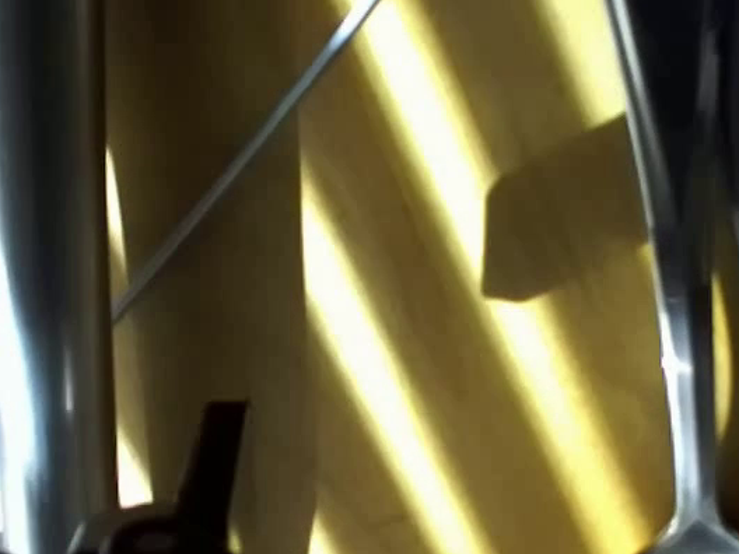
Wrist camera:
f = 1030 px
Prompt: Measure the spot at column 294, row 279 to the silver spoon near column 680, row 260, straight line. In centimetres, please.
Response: Around 6.5 centimetres.

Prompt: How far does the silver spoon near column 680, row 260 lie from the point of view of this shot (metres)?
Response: Around 0.169 metres.

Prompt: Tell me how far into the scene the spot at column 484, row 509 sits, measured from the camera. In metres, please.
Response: Around 0.192 metres.

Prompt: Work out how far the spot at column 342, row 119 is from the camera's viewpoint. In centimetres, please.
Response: Around 17.1 centimetres.

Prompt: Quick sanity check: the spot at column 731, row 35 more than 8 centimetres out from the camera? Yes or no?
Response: Yes.

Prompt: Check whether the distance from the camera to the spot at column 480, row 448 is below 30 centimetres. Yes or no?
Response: Yes.

